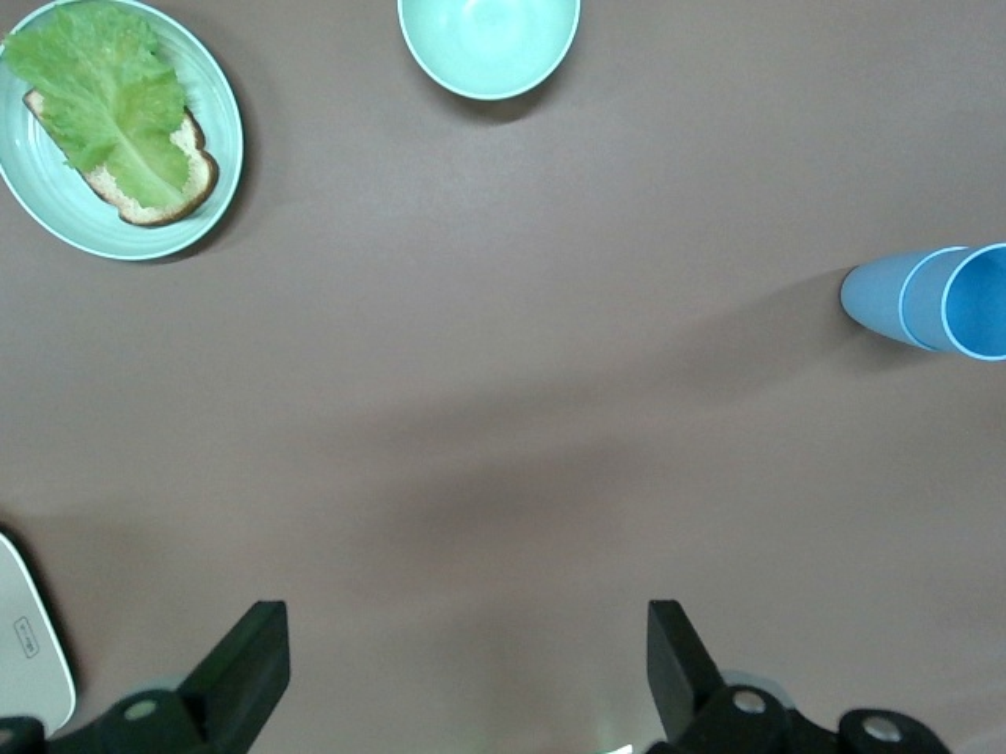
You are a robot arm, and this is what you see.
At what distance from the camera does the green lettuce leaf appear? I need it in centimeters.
46.7 centimetres.

